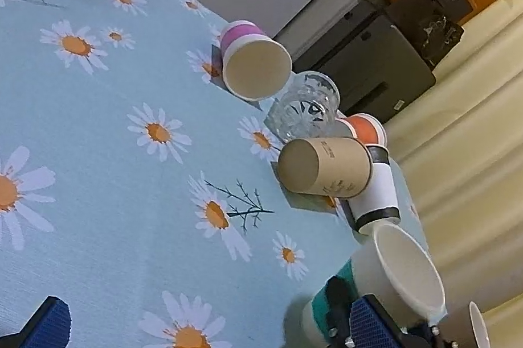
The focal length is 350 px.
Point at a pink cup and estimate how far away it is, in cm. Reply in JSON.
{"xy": [256, 62], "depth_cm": 34.6}
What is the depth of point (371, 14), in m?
1.096
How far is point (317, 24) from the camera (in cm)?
136.4
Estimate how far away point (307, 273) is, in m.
0.288
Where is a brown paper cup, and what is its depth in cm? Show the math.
Location: (335, 167)
Opposite edges: (324, 138), (324, 194)
Size in pixels = 194 - 138 = 56 px
Physical size: about 5.4 cm
Distance from the camera = focal length * physical size / size in pixels = 350 * 5.4 / 56 = 33.8 cm
